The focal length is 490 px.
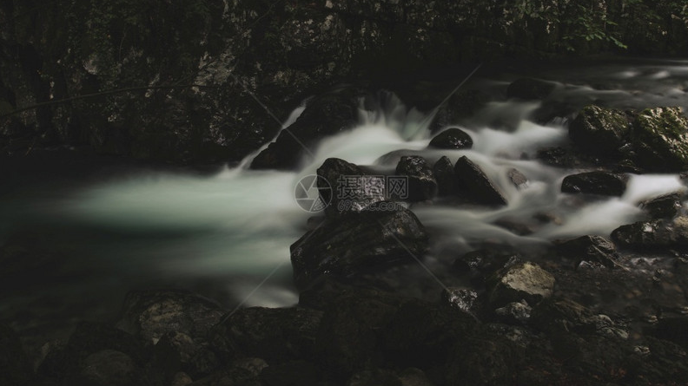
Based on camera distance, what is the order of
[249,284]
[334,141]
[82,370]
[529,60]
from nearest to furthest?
[82,370]
[249,284]
[334,141]
[529,60]

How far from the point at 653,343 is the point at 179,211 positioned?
729cm

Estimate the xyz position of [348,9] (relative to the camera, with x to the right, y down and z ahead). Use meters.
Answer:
(0.11, -4.21, 11.22)

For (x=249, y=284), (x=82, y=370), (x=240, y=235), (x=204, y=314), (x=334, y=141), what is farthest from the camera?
(x=334, y=141)

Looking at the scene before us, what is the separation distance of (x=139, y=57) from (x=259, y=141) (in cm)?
304

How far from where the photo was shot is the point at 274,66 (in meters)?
10.7

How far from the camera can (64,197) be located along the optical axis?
9320 mm

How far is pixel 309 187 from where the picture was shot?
28.0ft

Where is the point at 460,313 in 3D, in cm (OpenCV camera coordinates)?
(103, 107, 429)

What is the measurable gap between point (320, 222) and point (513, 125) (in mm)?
4601

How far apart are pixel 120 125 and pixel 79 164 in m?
1.30

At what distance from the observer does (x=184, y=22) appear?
10280 millimetres

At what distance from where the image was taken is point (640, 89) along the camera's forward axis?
1022 cm

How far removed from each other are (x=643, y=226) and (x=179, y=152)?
8489mm

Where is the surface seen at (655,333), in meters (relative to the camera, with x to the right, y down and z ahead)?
(2.78, 1.26, 4.31)

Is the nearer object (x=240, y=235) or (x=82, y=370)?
(x=82, y=370)

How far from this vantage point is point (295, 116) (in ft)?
34.8

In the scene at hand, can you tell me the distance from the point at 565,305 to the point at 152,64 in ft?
30.3

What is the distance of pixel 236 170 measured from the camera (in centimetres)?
1009

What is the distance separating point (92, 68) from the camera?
10.4 m

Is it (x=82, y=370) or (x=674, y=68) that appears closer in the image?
(x=82, y=370)

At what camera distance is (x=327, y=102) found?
1025 cm

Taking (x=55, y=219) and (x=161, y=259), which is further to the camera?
(x=55, y=219)
